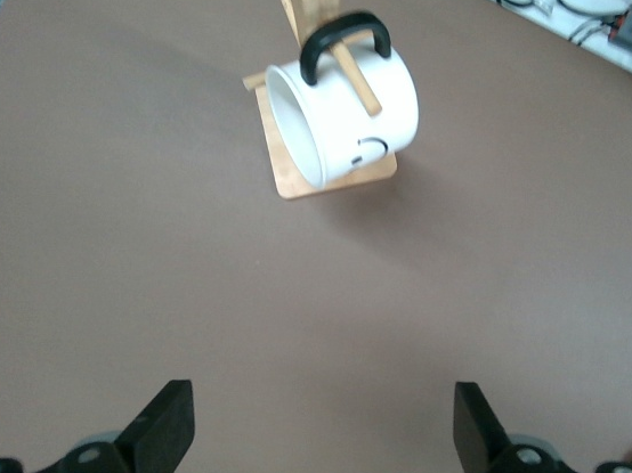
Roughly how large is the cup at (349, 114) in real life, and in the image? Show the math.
Real span ≈ 9.8 cm
Endpoints: (311, 36), (373, 161)
Span in pixels = √((373 − 311)² + (161 − 36)²) = 140 px
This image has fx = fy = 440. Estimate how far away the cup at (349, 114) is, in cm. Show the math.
Depth = focal length × real span ÷ span in pixels = 440 × 9.8 ÷ 140 = 30.8 cm
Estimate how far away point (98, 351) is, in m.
0.576
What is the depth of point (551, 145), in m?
0.603
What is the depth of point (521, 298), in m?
0.596
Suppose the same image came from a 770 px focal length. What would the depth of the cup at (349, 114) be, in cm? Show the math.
Depth = focal length × real span ÷ span in pixels = 770 × 9.8 ÷ 140 = 53.9 cm
